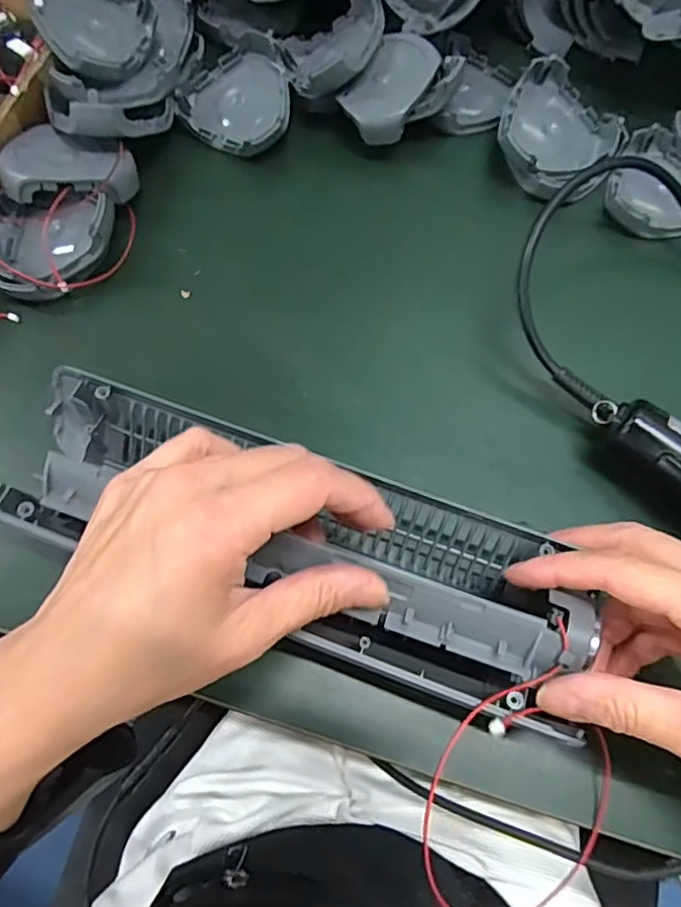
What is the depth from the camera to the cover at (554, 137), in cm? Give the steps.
Edges: (526, 67), (615, 154)
True size parallel to the image plane ≈ 8.5 cm
Size in pixels = √((615 - 526)² + (154 - 67)²) = 124 px
Focal length ≈ 610 px
Distance from the camera = focal length × true size / size in pixels = 610 × 8.5 / 124 = 41.8 cm
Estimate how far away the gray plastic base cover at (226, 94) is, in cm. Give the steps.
Edges: (191, 132), (280, 58)
True size parallel to the image plane ≈ 8.1 cm
Size in pixels = √((280 - 191)² + (132 - 58)²) = 116 px
Distance from the camera = focal length × true size / size in pixels = 610 × 8.1 / 116 = 42.6 cm
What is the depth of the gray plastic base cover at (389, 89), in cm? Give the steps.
Edges: (431, 44), (360, 137)
True size parallel to the image plane ≈ 8.2 cm
Size in pixels = √((431 - 360)² + (137 - 44)²) = 117 px
Distance from the camera = focal length × true size / size in pixels = 610 × 8.2 / 117 = 42.8 cm
